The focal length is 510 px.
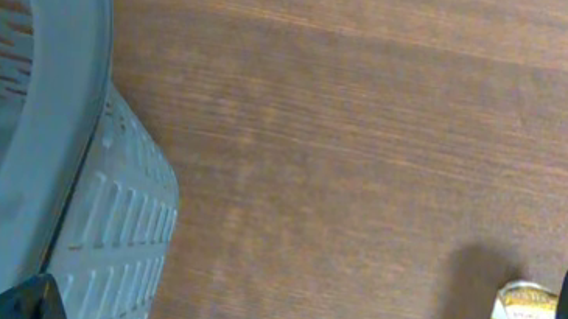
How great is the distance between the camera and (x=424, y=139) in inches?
15.61

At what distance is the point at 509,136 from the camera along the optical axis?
39.2cm

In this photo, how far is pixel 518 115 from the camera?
394 millimetres

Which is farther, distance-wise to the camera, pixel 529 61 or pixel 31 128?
pixel 529 61

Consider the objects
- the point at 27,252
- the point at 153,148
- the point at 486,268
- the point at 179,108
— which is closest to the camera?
the point at 27,252

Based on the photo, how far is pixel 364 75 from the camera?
41.0 cm

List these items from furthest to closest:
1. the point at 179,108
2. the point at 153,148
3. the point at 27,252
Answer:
the point at 179,108 > the point at 153,148 > the point at 27,252

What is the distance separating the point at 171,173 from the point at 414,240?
18.7 cm

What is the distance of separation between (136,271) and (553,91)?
341mm

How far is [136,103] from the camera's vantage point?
0.418 m

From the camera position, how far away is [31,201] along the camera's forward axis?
12.5 cm

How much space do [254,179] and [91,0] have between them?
27.5 centimetres

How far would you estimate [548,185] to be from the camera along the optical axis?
0.383 m

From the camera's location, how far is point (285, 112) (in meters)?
0.409

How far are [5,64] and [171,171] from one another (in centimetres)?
12.8

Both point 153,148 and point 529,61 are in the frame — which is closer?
point 153,148

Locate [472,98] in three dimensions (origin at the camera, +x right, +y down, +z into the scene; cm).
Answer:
(15.3, -4.9, 40.0)

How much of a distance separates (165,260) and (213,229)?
42 millimetres

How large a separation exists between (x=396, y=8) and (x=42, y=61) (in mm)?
344

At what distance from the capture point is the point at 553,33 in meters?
0.405

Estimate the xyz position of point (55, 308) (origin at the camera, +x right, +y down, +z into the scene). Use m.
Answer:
(-0.042, 0.028, 0.099)

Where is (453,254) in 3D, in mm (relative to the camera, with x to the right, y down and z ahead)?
(128, 71, 380)

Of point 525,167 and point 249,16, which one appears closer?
point 525,167
